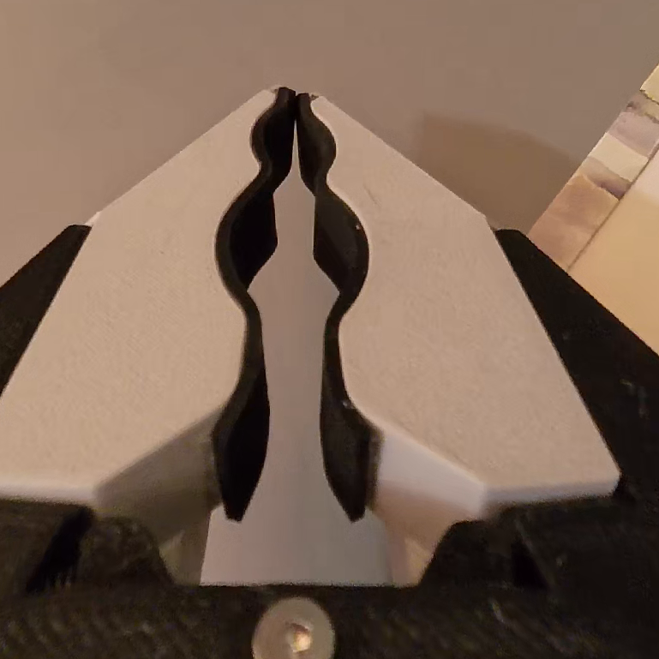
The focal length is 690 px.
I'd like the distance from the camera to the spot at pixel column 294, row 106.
13.1 cm.

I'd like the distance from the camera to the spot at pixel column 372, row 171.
10.6 cm.

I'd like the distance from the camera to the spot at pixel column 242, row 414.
7.6 cm.

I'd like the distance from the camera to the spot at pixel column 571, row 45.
18.5 cm.

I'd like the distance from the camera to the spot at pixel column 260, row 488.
17.9 cm.

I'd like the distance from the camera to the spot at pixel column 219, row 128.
11.4 cm.

